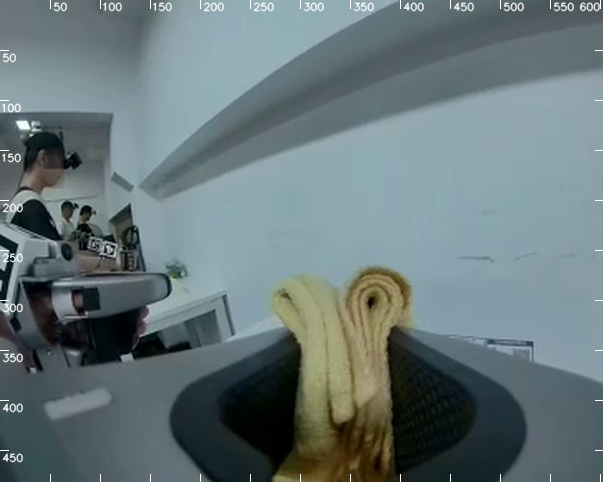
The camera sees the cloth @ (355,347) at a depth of 9.7 cm.
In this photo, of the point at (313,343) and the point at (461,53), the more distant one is the point at (461,53).
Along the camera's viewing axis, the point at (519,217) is 36.5 cm out.
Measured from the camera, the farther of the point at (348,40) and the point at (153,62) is the point at (153,62).
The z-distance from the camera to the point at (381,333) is 9.7 cm.
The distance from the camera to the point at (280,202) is 88.3 cm.
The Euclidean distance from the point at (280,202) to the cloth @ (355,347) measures 81.1 cm.
